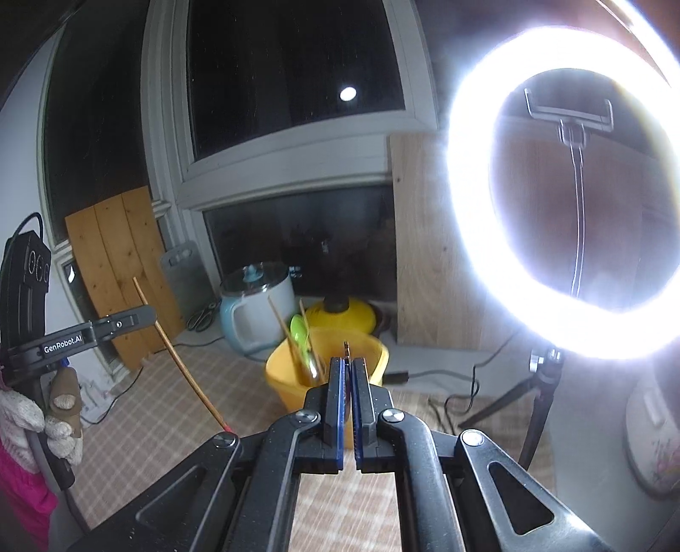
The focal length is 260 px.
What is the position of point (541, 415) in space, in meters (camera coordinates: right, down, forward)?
(0.209, 0.127, 0.193)

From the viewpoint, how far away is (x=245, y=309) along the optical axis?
51.4 centimetres

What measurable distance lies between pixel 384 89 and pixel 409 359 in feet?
1.753

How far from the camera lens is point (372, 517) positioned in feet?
0.766

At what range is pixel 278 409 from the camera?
1.359ft

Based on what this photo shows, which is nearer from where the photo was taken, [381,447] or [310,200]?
[381,447]

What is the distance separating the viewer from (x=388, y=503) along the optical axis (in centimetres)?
24.9

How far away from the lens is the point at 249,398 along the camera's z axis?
440 mm

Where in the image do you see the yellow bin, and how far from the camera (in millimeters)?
(284, 382), 283 millimeters

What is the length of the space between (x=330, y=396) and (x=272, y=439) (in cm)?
2.9

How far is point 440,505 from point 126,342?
0.749 metres

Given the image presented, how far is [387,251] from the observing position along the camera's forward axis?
0.586m

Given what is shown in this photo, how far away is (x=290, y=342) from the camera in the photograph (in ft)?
1.171

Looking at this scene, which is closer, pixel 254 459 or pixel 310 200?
pixel 254 459

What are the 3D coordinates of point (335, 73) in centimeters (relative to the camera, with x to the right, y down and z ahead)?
(-1.5, -45.2, 39.0)

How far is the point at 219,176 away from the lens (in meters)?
0.563

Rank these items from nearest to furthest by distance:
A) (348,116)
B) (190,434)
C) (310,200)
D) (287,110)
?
1. (190,434)
2. (348,116)
3. (287,110)
4. (310,200)

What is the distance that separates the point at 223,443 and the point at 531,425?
293 millimetres

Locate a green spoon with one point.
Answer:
[299, 329]
